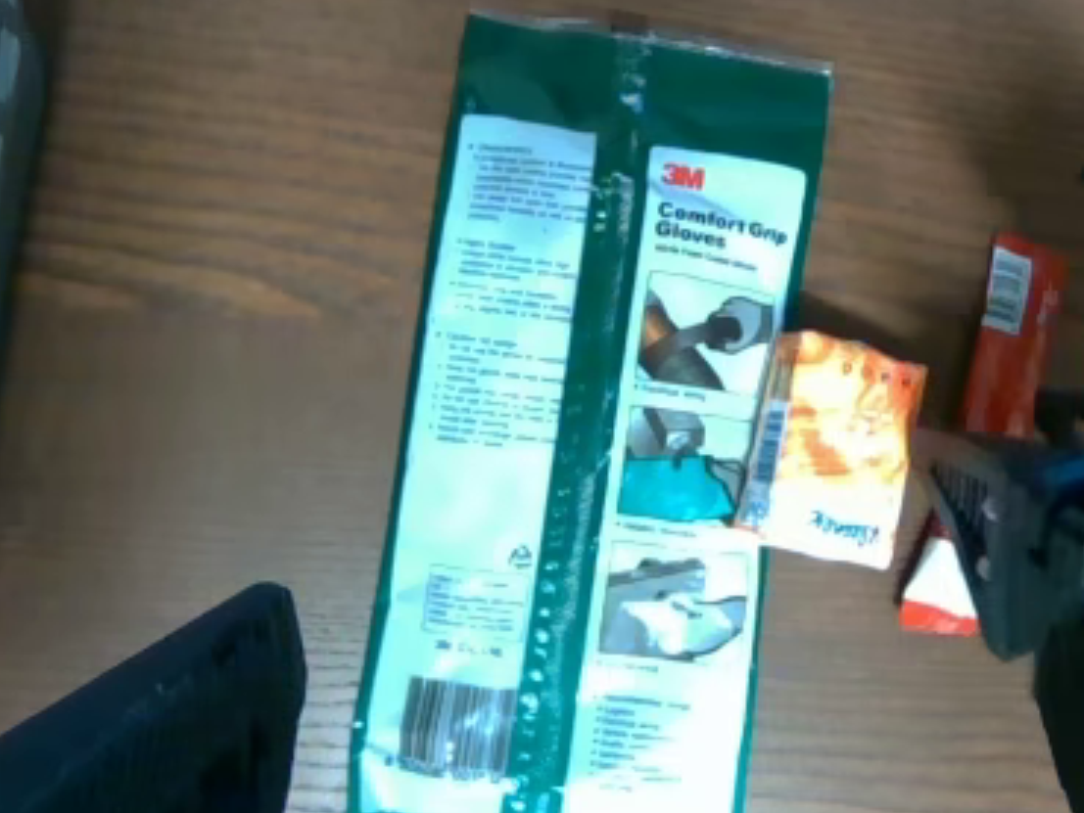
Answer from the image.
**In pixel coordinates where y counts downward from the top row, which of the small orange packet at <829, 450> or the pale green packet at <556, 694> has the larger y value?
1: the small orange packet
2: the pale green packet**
2

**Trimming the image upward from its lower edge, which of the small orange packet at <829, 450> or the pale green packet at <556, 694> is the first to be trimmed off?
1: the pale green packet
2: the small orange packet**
1

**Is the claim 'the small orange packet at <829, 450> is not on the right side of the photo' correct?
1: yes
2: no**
2

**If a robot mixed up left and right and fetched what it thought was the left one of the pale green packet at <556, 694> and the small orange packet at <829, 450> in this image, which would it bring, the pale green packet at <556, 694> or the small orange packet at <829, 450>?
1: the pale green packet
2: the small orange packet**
2

